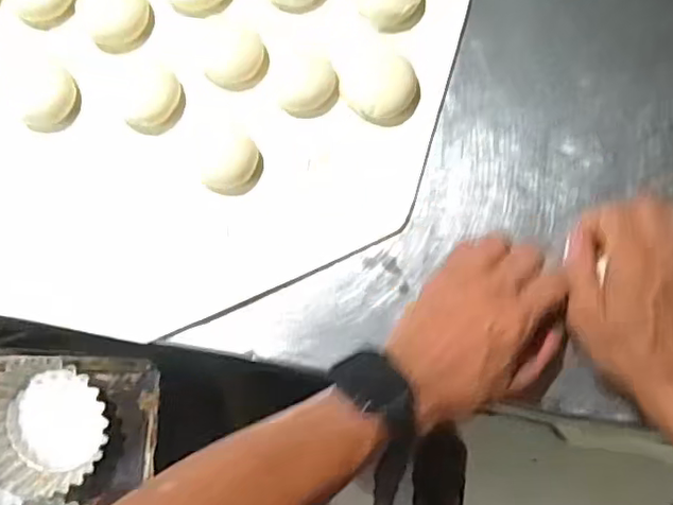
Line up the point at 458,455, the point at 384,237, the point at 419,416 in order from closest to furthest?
the point at 419,416 < the point at 384,237 < the point at 458,455

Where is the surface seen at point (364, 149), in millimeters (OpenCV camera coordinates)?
(21, -74, 451)

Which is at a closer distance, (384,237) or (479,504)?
(384,237)

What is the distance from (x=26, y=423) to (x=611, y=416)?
1.413 feet

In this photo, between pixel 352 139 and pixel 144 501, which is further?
pixel 352 139

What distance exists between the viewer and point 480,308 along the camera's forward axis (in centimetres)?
38.5

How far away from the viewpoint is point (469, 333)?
38.0 centimetres

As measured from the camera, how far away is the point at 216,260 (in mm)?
448

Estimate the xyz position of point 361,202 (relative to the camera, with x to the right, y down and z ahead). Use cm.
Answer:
(1.8, -3.5, 44.6)

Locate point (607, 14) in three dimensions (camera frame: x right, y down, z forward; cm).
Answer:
(20.2, -17.6, 46.0)

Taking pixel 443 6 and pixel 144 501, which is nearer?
pixel 144 501

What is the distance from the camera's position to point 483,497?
1.14m

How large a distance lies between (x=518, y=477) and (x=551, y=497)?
0.246 feet

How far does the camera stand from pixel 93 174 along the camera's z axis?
45.8cm

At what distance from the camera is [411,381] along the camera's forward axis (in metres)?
0.38

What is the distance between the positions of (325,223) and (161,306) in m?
0.13

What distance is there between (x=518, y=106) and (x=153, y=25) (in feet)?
0.90

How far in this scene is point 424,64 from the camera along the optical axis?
457 mm

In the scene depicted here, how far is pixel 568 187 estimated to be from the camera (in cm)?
44.2

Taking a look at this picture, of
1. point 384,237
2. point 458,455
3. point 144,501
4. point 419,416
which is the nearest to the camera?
point 144,501

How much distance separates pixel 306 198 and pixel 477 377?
0.17 m

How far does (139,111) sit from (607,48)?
1.127ft

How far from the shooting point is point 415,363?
0.39 m
